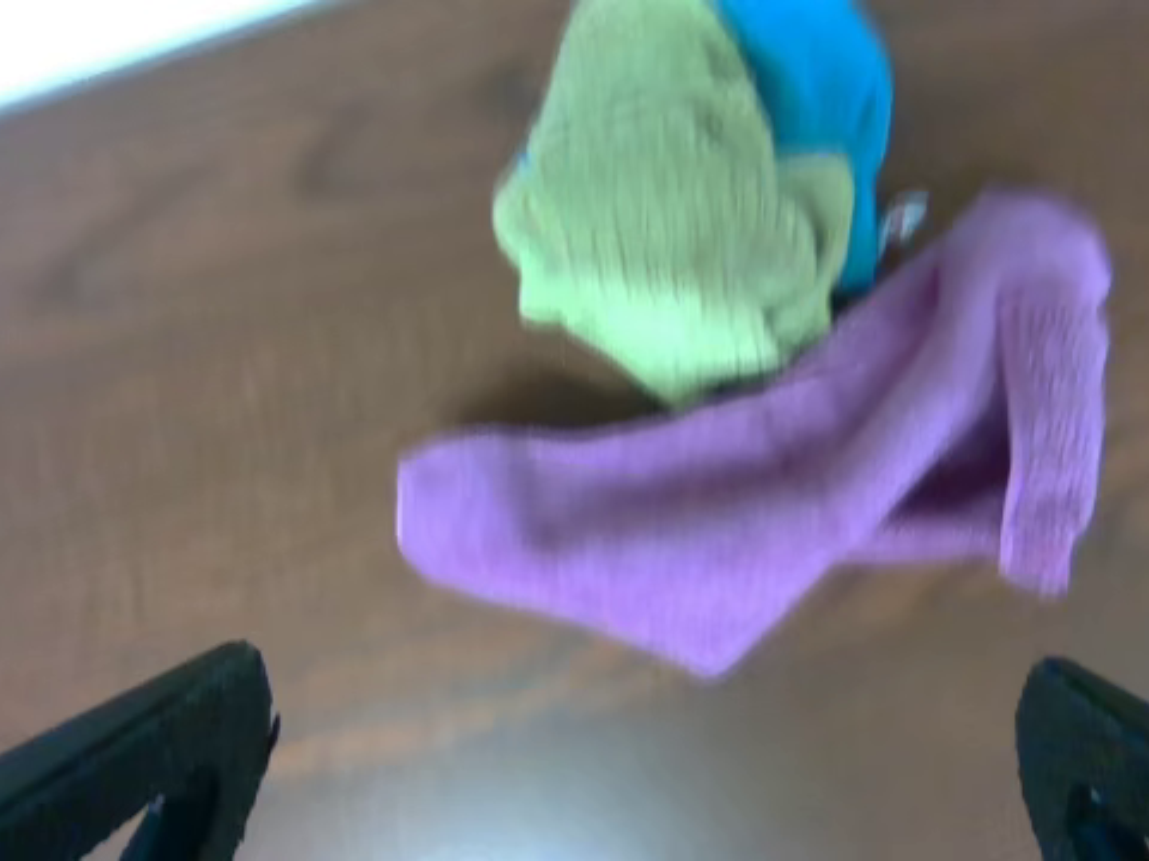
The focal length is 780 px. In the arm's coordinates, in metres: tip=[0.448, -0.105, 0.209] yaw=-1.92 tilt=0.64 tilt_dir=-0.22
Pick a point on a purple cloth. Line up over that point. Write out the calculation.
Purple cloth: pixel (654, 529)
Going straight down, the gripper lands at: (686, 638)
Gap right in the picture ~ -0.010 m
Gap up in the picture ~ 0.035 m
Picture right, in the arm's axes = (cos(yaw), sin(yaw)) = (cos(-1.92), sin(-1.92)) = (-0.342, -0.940)
Picture up, in the arm's axes = (-sin(yaw), cos(yaw)) = (0.940, -0.342)
Move = gap right * picture right + gap up * picture up = -0.010 * (-0.342, -0.940) + 0.035 * (0.940, -0.342) = (0.036, -0.003) m
Target = tip + move = (0.448, -0.105) + (0.036, -0.003) = (0.484, -0.108) m
Distance to move = sqrt(0.036**2 + (-0.003)**2) = 0.036 m
Lined up already (within 0.02 m)? 0.036 >= 0.02, so no
